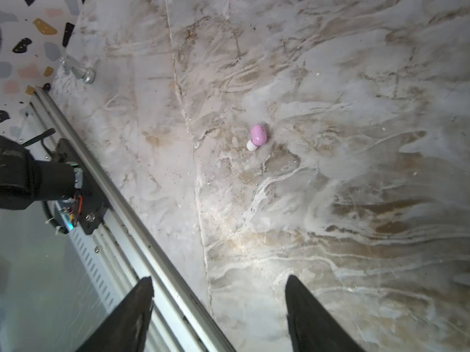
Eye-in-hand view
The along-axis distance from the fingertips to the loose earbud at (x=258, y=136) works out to 14.0 centimeters.
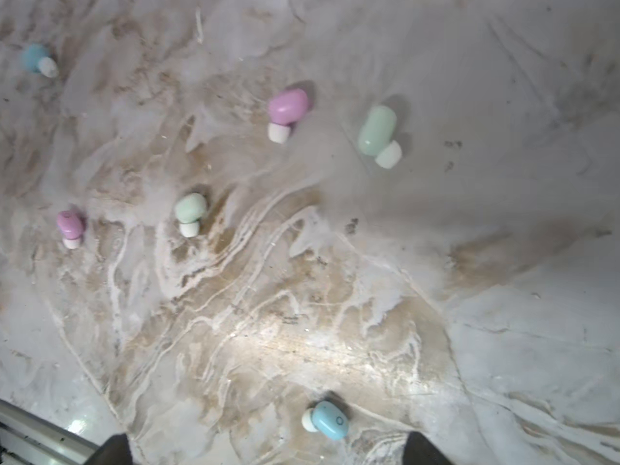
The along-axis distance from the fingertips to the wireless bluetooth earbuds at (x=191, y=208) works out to 13.7 centimeters.
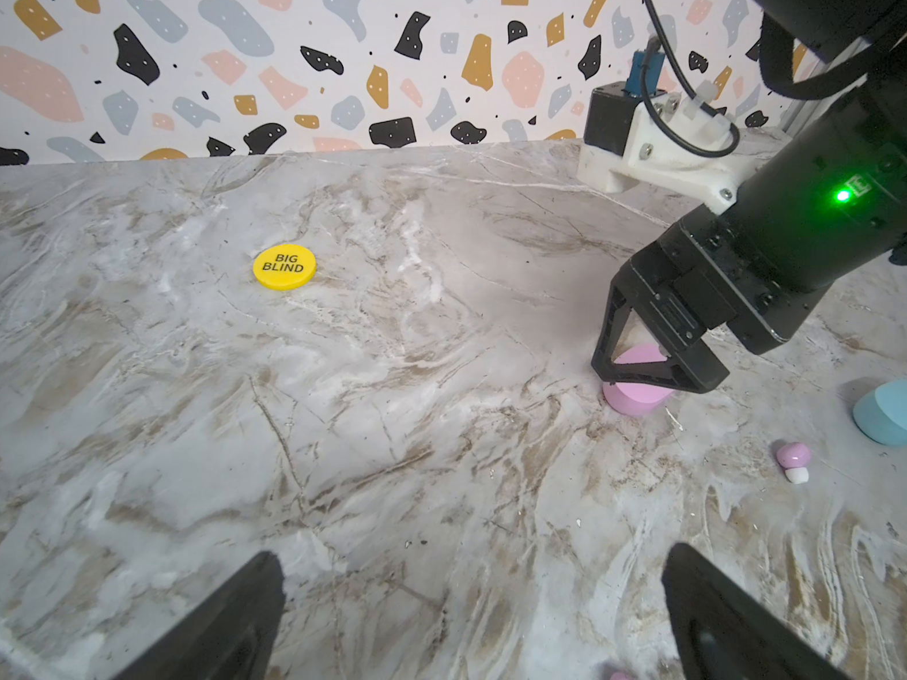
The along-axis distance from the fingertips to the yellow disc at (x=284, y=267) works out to 26.8 centimeters.
